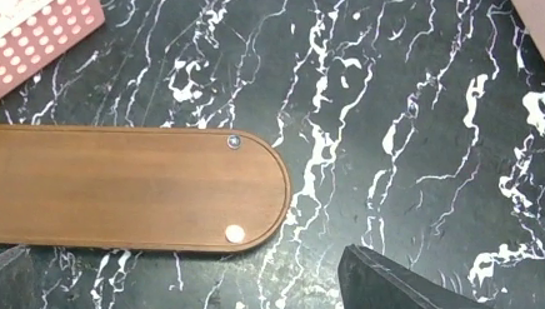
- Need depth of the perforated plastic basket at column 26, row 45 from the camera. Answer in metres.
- 0.434 m.
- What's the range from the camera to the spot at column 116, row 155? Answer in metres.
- 0.430 m.
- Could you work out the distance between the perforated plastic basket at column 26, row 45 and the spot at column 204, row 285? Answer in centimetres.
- 24.8 cm.
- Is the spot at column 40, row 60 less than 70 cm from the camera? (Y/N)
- Y.
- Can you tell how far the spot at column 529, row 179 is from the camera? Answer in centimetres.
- 47.9 cm.
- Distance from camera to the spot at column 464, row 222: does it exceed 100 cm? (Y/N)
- N.
